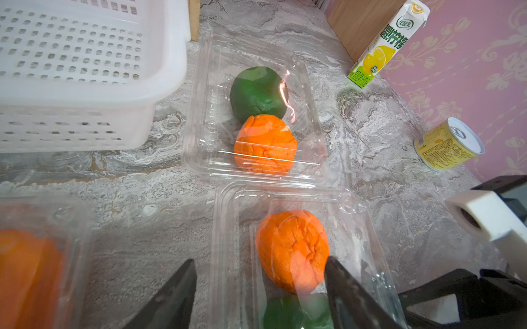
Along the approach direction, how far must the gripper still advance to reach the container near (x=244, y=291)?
Looks like 3.5 cm.
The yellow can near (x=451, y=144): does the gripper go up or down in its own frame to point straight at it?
To aim directly at the yellow can near (x=451, y=144), the end effector must shift, in its own frame, down.
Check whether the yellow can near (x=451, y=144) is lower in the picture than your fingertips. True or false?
False.
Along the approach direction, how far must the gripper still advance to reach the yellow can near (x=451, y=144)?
Looks like 23.2 cm.
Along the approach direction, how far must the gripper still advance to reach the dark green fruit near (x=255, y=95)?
Looks like 15.4 cm.
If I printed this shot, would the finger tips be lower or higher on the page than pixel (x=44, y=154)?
In the shot, the finger tips appear lower than pixel (x=44, y=154).
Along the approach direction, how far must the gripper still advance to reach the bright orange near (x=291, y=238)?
Looks like 4.6 cm.
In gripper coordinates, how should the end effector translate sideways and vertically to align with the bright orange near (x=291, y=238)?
In the end effector's frame, pointing the fingers straight at the bright orange near (x=291, y=238) calls for a shift of 2.5 cm to the right and 3.2 cm down.
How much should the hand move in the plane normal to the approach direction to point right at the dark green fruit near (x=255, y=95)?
Move the gripper 0.7 cm to the left and 5.7 cm up.
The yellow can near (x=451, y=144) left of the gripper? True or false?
False.
